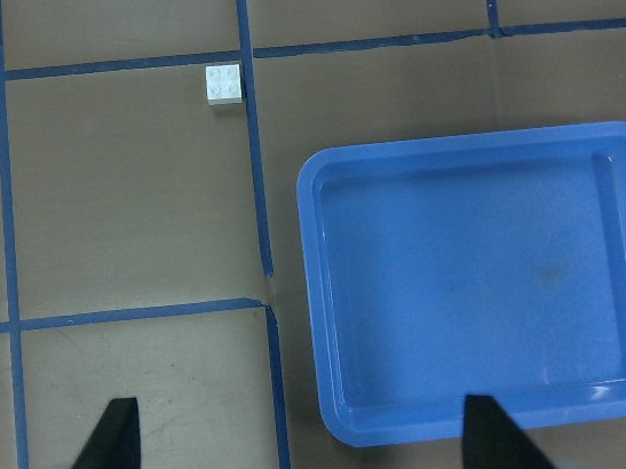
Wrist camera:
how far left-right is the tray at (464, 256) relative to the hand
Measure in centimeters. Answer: 18.0 cm to the right
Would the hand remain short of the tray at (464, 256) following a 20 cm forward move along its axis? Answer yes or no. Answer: yes
